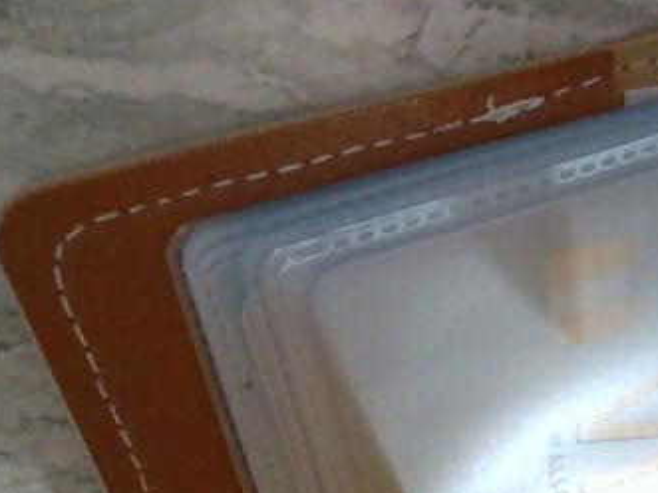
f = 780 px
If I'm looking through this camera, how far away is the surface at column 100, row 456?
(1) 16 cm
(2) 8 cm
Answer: 2
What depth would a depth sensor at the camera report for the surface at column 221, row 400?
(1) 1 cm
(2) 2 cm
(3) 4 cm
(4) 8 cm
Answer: 4
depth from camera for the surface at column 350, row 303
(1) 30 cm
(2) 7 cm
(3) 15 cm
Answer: 2
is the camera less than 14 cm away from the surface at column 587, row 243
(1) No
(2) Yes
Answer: 2
